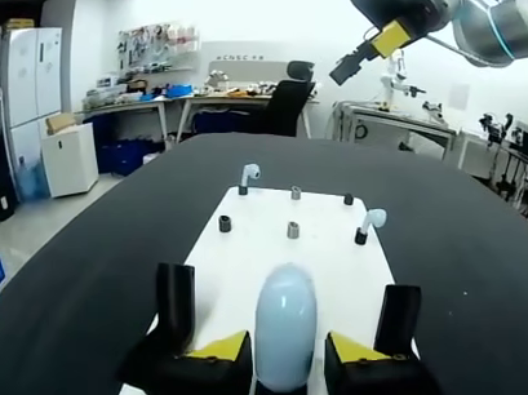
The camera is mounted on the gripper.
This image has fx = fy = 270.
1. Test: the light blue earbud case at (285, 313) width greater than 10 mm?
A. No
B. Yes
B
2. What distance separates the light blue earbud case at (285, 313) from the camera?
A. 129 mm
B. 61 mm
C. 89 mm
C
